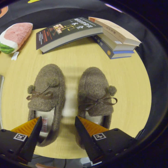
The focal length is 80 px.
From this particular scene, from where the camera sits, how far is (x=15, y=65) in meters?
0.201

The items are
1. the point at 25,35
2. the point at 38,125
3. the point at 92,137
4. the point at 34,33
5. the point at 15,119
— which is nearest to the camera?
the point at 92,137

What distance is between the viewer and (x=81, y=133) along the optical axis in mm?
95

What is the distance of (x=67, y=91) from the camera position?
0.209 metres

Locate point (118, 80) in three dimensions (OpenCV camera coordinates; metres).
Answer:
(0.127, -0.014, 0.253)

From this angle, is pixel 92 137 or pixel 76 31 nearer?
pixel 92 137

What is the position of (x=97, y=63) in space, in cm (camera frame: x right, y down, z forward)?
(5.4, -8.2, 26.1)

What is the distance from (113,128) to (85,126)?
0.160 m

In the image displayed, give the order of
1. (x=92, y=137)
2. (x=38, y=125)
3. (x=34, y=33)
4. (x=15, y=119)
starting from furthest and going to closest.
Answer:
(x=34, y=33), (x=15, y=119), (x=38, y=125), (x=92, y=137)

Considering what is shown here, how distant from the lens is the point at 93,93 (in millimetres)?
147

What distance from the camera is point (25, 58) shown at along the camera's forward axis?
0.220 meters

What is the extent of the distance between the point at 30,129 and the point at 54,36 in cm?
31.1

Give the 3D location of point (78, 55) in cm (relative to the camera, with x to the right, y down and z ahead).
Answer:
(-1.5, -11.9, 26.0)

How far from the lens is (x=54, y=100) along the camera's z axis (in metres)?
0.130

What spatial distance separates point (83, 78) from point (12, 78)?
257 mm

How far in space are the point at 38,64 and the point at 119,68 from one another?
0.307 meters

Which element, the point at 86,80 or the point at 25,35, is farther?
the point at 25,35

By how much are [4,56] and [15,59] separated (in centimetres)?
12.4

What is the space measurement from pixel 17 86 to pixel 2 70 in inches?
5.94

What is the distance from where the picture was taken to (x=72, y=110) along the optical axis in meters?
0.194

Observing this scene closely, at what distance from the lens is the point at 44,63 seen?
0.745 feet

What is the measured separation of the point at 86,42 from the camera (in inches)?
11.75
